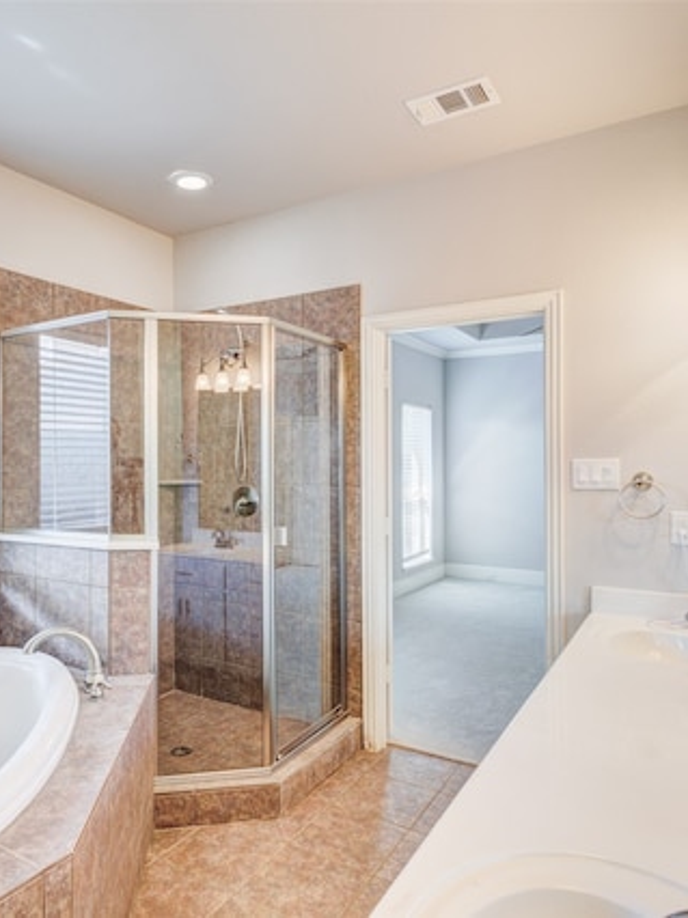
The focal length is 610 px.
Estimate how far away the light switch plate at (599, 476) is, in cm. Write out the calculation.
Endpoints: (570, 474), (621, 474)
Physical size ~ 19.7 cm
Size in pixels = 621 - 570 = 51 px
Distance from the camera = focal length * physical size / size in pixels = 610 * 19.7 / 51 = 235.6 cm
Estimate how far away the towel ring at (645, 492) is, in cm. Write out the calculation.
Endpoints: (642, 470), (642, 519)
Physical size ~ 18.4 cm
Size in pixels = 519 - 470 = 49 px
Distance from the camera = focal length * physical size / size in pixels = 610 * 18.4 / 49 = 229.1 cm
